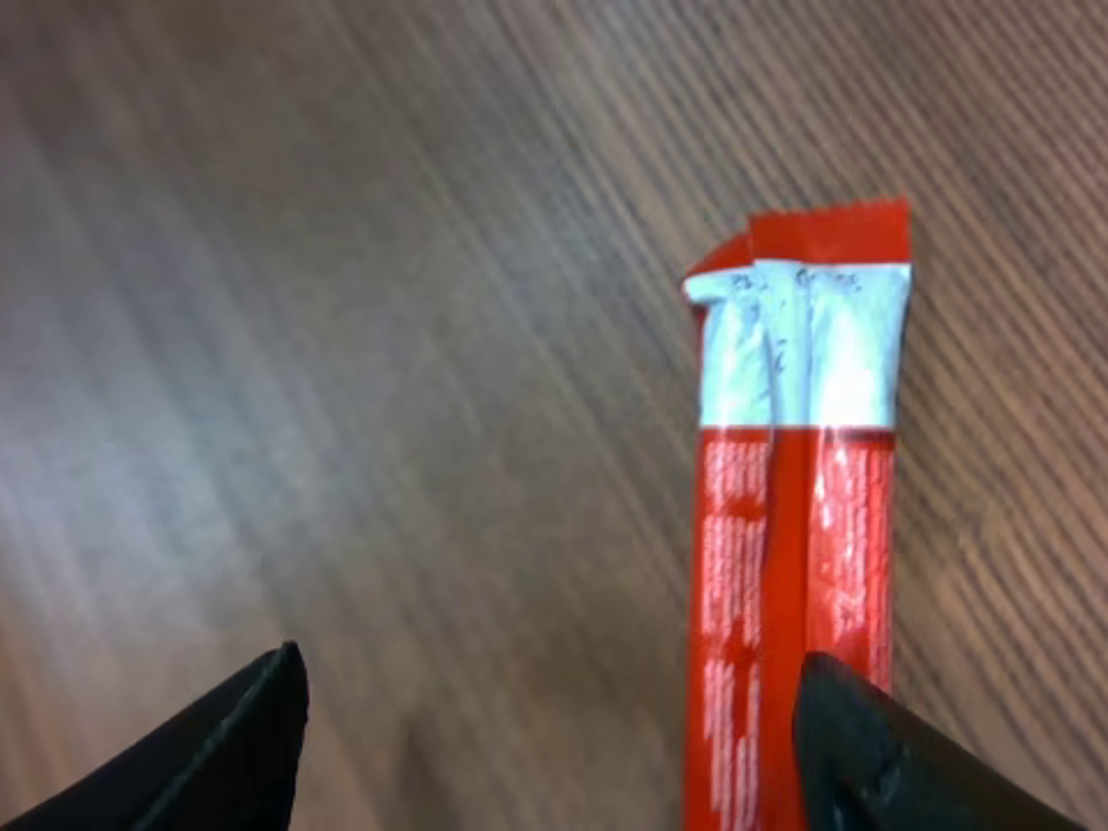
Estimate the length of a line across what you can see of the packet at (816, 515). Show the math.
Actual size: about 2.6 cm
Opposite edges: (695, 515), (887, 515)
Apparent size = 887 - 695 = 192 px
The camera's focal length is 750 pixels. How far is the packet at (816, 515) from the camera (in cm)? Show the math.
Distance from the camera = focal length * actual size / apparent size = 750 * 2.6 / 192 = 10.2 cm
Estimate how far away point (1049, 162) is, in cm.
11.5
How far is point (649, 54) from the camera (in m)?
0.13
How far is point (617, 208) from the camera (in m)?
0.13
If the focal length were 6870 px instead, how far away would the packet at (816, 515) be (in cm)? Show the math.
Distance from the camera = focal length * actual size / apparent size = 6870 * 2.6 / 192 = 93.0 cm
